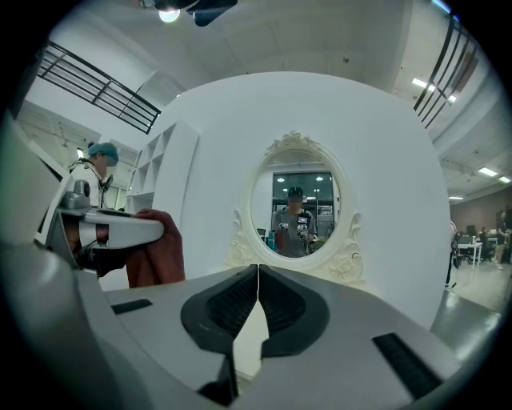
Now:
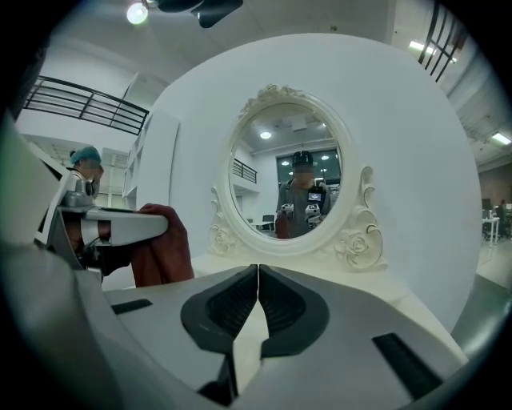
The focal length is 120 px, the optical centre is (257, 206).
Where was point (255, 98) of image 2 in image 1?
[281, 140]
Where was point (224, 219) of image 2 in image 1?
[245, 238]
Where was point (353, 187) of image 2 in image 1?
[346, 226]
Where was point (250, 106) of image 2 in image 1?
[275, 146]
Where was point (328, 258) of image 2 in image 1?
[324, 273]
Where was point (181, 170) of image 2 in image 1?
[198, 185]
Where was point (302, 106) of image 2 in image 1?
[316, 155]
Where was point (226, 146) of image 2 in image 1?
[251, 177]
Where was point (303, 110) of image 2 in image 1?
[317, 159]
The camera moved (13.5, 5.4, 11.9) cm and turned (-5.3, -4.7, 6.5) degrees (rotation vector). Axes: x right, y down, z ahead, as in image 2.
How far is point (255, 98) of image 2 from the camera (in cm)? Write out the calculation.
In image 1: (281, 140)
Lens distortion: too large to triangulate
Depth ≈ 44.5 cm
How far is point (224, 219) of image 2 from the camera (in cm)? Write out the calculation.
In image 1: (245, 238)
Lens distortion: small
Without the rotation = (245, 238) rotated by (5.3, 4.7, -6.5) degrees = (258, 227)
Shift in x = 258 - 224 = 34 px
Pixels from centre = 258 - 257 = 1 px
Depth = (focal length * move right - pixels from centre * move ahead) / shift = (120 * 13.5 - 1 * 11.9) / 34 = (1620 - 11.9) / 34 = 1608.1 / 34 = 47.3 cm
